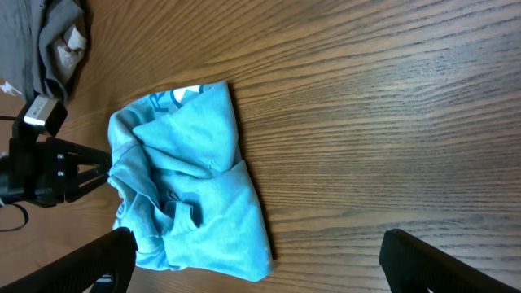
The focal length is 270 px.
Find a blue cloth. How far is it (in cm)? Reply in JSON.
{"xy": [189, 211], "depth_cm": 27.7}
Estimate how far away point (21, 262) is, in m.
0.72
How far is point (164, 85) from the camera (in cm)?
33.9
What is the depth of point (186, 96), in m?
0.30
